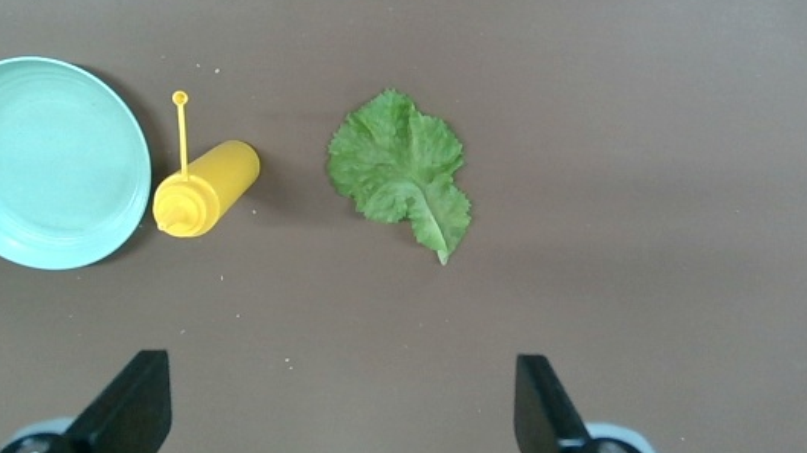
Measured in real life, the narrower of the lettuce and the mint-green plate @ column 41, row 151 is the lettuce.
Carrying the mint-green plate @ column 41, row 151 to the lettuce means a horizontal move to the right in the frame.
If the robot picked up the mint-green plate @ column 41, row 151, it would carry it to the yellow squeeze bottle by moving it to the right in the frame.
